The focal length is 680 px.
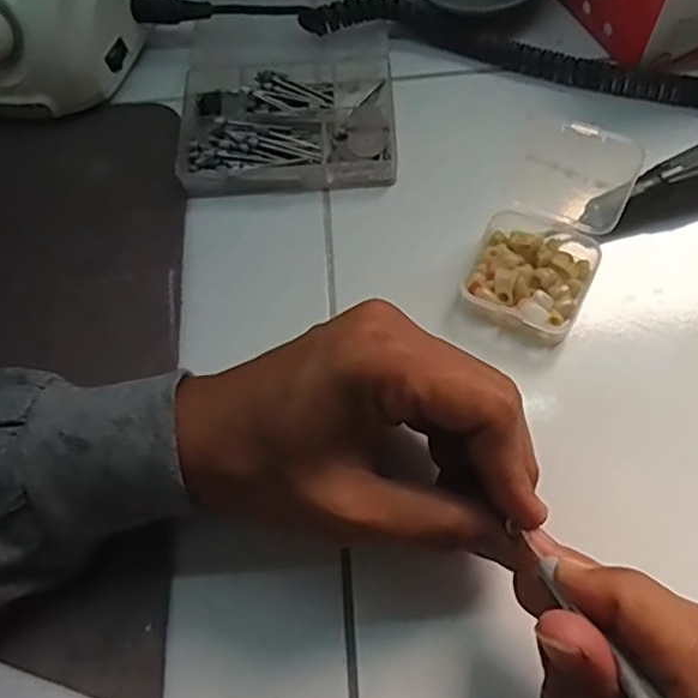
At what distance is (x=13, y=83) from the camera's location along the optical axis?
371 millimetres

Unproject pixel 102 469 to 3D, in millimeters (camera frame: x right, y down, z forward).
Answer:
(-88, 43, 249)

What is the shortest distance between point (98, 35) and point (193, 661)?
1.064 feet

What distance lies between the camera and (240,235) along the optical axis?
0.358 m

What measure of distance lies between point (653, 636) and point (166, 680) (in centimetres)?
18.5

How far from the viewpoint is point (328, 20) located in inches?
15.67

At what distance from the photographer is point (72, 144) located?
1.280 ft

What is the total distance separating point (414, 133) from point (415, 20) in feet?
0.217

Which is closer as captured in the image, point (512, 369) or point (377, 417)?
point (377, 417)

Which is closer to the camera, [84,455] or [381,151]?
[84,455]

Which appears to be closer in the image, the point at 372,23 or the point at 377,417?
the point at 377,417

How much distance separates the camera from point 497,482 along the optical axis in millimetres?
239

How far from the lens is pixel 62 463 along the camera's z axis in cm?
24.9

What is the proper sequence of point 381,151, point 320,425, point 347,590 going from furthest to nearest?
point 381,151
point 347,590
point 320,425

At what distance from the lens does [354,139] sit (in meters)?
0.373

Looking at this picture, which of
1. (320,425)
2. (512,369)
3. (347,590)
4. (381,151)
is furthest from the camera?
(381,151)

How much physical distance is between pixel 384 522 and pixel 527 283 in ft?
0.461

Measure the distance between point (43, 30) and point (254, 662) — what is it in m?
0.332

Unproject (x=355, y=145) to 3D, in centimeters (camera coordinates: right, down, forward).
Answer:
(0.4, -11.2, 37.1)

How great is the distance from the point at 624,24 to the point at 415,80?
119mm

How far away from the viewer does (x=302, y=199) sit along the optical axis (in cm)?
36.5

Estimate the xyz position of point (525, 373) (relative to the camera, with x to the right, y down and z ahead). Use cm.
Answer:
(8.3, 1.1, 31.9)

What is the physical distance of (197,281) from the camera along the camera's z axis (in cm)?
34.6
